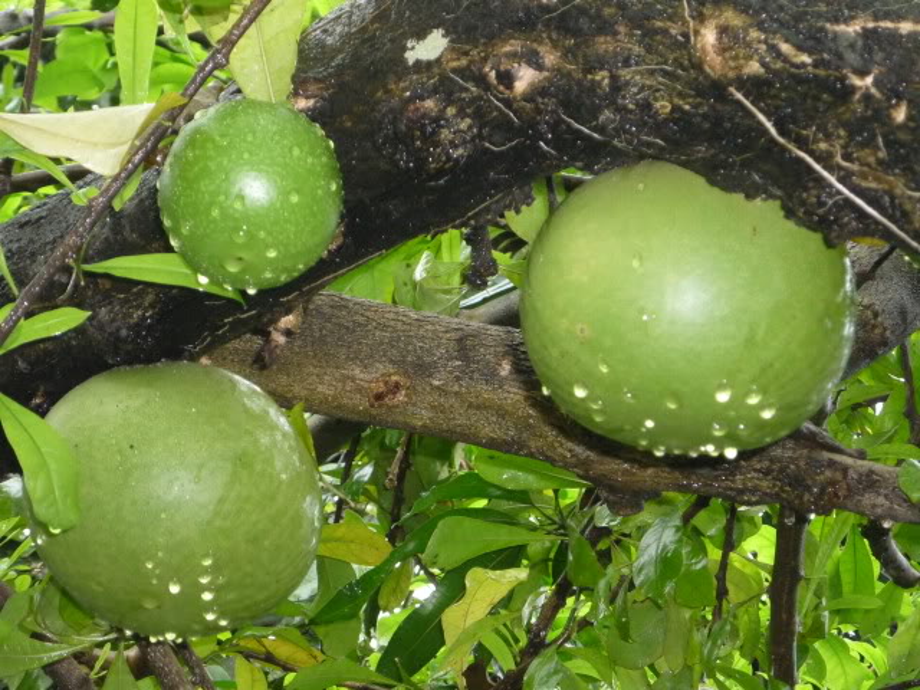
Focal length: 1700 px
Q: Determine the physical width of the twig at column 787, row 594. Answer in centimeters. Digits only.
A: 1.8
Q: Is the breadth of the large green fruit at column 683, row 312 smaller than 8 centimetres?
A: nope
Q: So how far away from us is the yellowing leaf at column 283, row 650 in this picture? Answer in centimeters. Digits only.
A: 121.7
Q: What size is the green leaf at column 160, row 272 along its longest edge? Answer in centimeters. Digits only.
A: 8.0
